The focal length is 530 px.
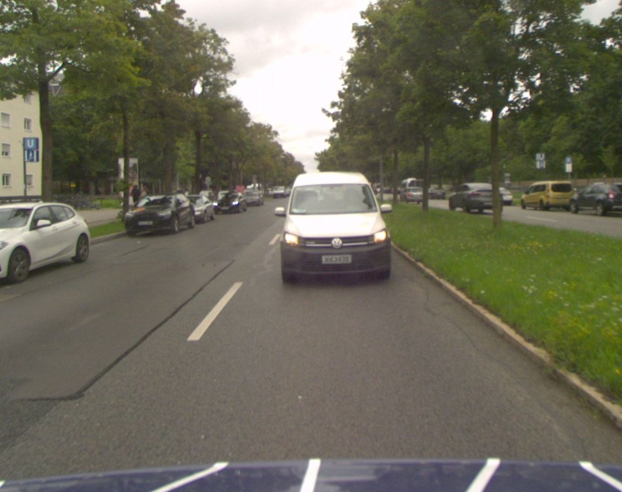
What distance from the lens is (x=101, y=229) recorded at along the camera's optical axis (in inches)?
855

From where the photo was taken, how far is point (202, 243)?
55.3 feet

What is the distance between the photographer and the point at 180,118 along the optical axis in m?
29.8

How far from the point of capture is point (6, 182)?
50.7 meters

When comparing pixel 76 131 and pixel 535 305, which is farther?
pixel 76 131

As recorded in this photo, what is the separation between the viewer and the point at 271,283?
922 centimetres

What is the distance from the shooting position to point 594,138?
6512cm

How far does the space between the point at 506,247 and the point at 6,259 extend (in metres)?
9.48

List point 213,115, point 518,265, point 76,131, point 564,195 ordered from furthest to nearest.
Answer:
1. point 76,131
2. point 213,115
3. point 564,195
4. point 518,265

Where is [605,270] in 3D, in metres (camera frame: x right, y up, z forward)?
(4.16, -0.32, 7.48)

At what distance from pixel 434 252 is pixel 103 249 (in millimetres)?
10358

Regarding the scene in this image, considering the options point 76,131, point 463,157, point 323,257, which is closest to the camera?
point 323,257

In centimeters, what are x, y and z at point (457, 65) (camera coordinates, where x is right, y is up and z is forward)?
(341, 416, 1182)

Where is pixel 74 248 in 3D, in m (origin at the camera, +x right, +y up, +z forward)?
(-5.26, -0.01, 11.93)

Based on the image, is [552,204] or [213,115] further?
[213,115]

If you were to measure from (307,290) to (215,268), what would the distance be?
11.0 feet

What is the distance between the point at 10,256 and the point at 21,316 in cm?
243

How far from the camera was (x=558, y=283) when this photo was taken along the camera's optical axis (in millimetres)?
7085

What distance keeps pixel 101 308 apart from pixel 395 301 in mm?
4273

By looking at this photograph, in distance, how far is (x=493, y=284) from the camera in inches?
279

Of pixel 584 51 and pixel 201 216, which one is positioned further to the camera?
pixel 201 216

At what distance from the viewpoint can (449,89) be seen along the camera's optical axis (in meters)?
11.5

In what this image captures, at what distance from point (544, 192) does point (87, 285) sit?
1128 inches
